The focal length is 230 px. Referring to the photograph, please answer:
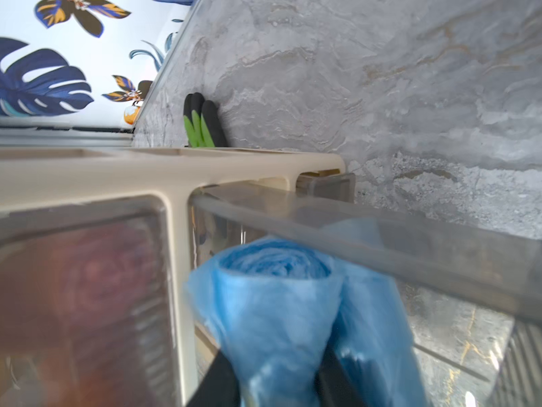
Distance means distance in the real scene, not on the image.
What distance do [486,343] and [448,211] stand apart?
0.284ft

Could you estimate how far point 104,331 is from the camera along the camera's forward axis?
0.284 ft

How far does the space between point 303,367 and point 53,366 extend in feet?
0.27

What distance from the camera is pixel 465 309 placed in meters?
0.16

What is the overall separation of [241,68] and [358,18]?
0.15m

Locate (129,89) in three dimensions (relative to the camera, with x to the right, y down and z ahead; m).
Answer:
(-0.323, -0.243, 0.523)

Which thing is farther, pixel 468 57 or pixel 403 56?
pixel 403 56

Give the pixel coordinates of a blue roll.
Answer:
[274,299]

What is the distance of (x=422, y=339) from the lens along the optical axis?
18.1 cm

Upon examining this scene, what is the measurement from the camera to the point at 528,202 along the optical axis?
13.0cm

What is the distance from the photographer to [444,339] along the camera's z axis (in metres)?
0.17

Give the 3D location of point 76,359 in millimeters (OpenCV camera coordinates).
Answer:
(-68, 51, 82)

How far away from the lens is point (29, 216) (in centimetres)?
6.6

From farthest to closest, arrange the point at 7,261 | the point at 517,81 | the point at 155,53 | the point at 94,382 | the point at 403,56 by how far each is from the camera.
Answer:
the point at 155,53 > the point at 403,56 > the point at 517,81 > the point at 94,382 > the point at 7,261

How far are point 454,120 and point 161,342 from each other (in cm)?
20.7

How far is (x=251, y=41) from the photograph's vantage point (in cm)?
26.0

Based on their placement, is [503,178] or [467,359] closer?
[503,178]

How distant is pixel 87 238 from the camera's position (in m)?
0.08
